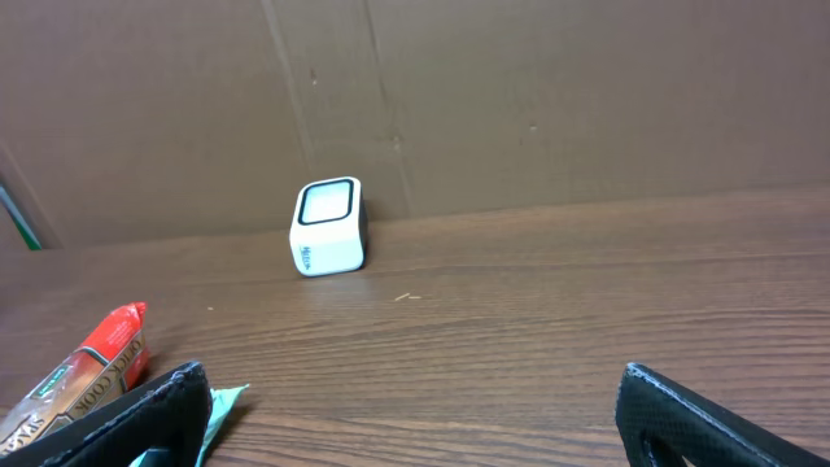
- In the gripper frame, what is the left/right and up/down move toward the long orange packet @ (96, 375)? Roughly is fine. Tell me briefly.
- It's 27 cm left and 19 cm down.
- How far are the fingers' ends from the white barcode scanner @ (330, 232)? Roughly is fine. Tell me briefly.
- That's about 44 cm.
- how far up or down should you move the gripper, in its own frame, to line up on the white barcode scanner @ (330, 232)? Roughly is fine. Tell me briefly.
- You'd move 15 cm down.
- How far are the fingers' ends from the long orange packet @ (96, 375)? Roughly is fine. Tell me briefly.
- That's about 38 cm.
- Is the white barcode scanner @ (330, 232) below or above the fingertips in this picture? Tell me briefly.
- In the picture, the white barcode scanner @ (330, 232) is above the fingertips.
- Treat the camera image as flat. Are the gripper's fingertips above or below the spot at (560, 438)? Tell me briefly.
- The gripper's fingertips appear above the spot at (560, 438) in the camera image.
